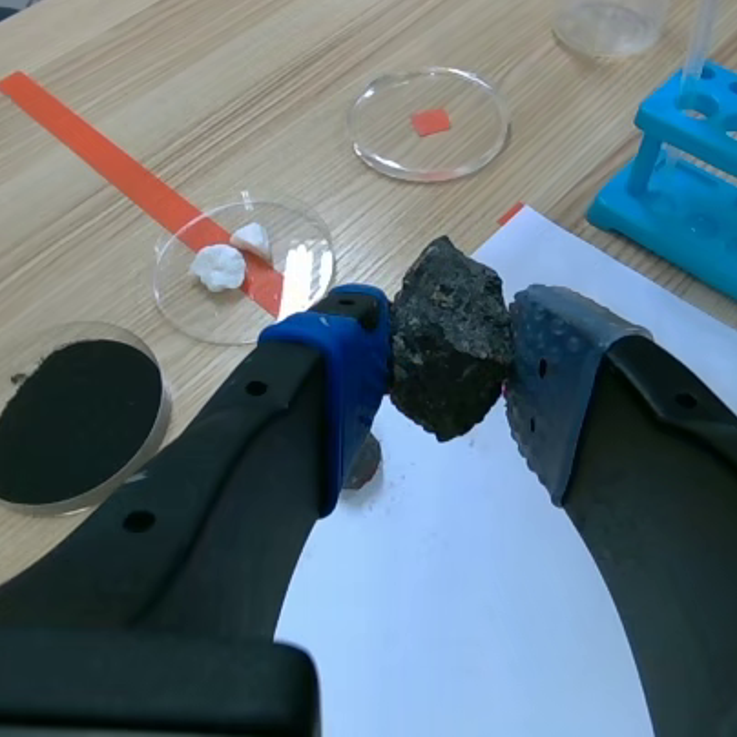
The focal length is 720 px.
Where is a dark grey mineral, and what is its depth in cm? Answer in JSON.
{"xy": [453, 325], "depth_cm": 13.3}
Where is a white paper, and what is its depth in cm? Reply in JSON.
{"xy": [447, 604], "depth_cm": 25.6}
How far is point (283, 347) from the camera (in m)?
0.111
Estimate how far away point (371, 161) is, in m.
0.388
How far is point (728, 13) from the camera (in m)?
0.450
